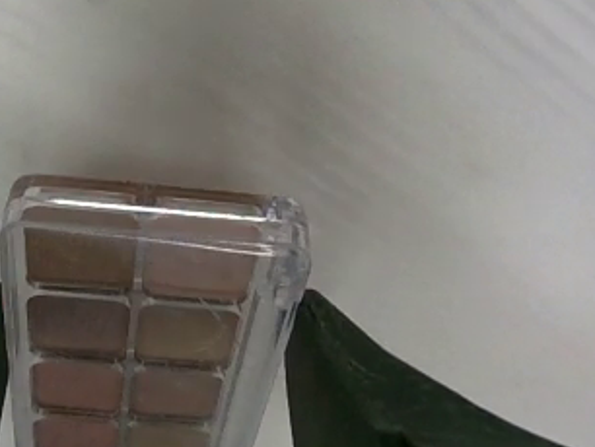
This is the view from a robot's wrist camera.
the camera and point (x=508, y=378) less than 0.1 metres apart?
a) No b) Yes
a
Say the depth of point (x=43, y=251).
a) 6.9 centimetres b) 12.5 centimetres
b
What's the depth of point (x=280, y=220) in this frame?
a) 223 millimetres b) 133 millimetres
b
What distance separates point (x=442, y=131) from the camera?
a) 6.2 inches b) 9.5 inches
a
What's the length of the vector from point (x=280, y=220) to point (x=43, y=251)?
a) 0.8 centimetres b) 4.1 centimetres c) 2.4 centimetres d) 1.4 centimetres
b
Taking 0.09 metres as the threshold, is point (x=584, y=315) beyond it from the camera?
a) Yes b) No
a
